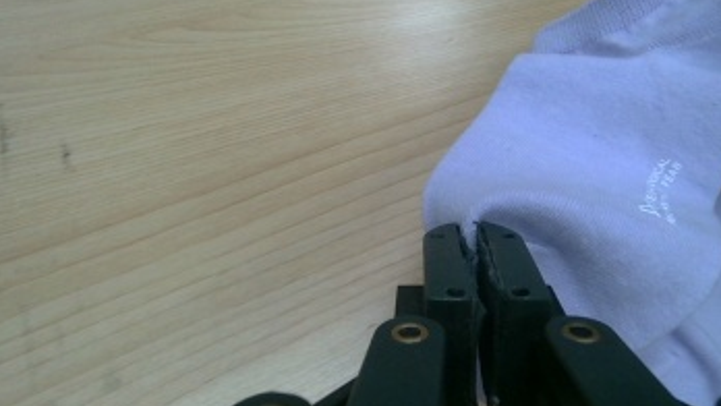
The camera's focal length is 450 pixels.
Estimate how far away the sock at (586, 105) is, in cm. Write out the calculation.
Real size ~ 8.1 cm
Edges: (514, 62), (720, 186)
Apparent size = sqrt((720 - 514)**2 + (186 - 62)**2) = 240 px
Depth = focal length * real size / apparent size = 450 * 8.1 / 240 = 15.2 cm
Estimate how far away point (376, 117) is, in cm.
21.6
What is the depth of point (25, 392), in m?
0.143
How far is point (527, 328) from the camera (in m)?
0.076
